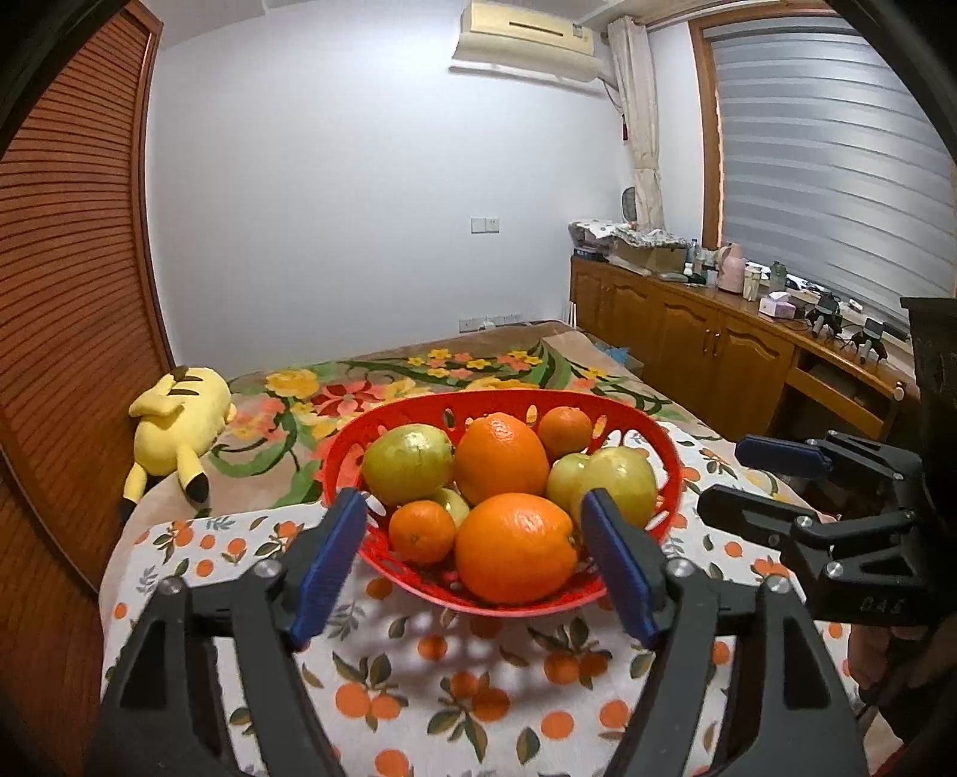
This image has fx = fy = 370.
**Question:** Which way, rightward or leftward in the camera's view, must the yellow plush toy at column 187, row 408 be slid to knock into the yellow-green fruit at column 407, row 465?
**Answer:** rightward

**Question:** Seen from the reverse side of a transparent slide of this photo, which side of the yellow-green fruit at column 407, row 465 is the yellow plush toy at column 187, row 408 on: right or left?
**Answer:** right

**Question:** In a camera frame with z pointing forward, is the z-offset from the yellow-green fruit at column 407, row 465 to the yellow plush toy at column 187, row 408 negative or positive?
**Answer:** positive

